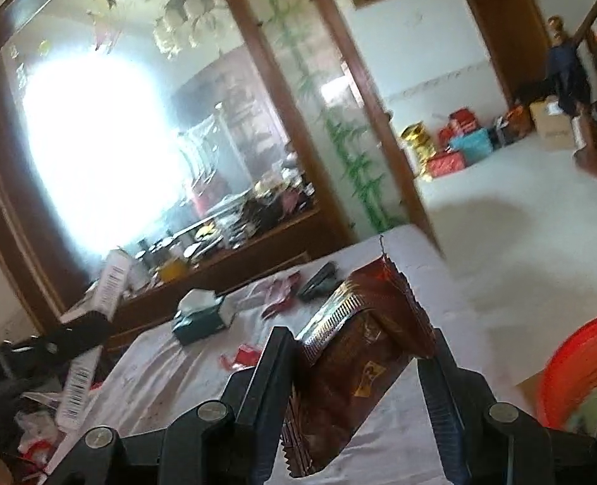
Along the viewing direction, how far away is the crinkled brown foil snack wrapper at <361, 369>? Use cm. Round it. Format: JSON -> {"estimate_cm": 11}
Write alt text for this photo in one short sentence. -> A black gripper holds a shiny brown packet over a cloth-covered table in a tilted view of a room.
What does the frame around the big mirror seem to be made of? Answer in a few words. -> Brown wood
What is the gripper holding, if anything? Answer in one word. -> Packet
